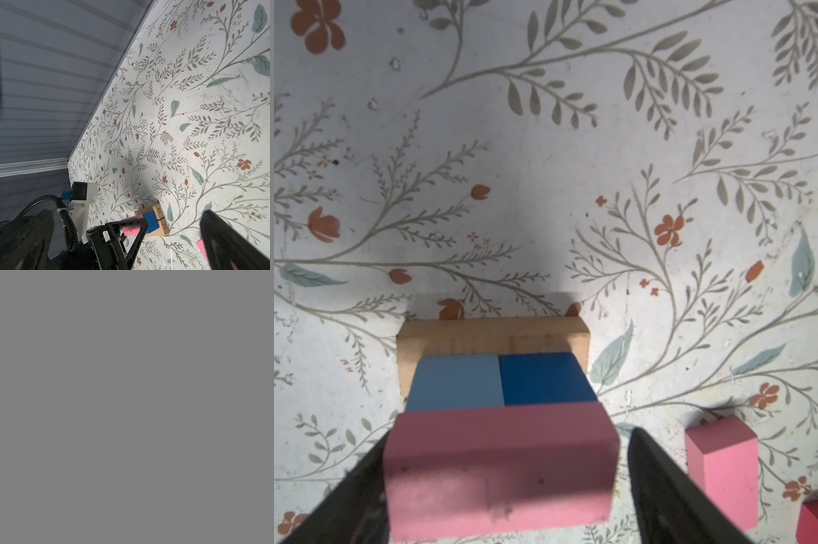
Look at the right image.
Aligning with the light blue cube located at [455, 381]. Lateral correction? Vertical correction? Left: 0.7 in, then up: 0.4 in.
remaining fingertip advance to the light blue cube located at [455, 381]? About 0.6 in.
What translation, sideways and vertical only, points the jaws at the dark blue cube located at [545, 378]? Right: 0.5 in, then up: 0.3 in.
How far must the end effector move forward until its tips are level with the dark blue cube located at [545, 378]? About 0.7 in.
